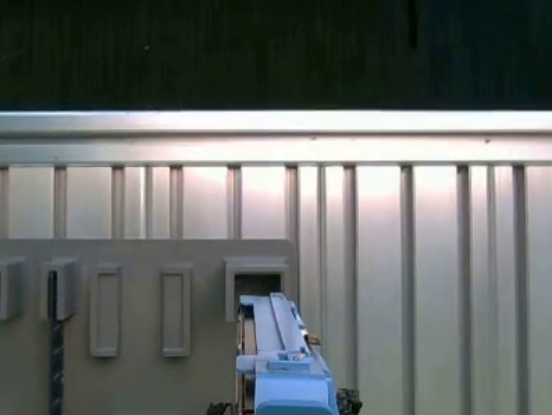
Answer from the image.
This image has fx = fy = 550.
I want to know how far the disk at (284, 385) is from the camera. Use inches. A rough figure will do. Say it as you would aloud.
Five inches.

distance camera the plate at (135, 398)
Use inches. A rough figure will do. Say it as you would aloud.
Fourteen inches.

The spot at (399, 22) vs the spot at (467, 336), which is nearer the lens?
The spot at (467, 336).

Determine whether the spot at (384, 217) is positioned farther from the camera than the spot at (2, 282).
Yes.

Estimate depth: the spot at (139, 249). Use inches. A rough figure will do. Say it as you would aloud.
Fourteen inches.

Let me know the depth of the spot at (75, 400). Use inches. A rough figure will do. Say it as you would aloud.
Fourteen inches.

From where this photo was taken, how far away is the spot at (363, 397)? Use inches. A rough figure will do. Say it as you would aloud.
Fifteen inches.

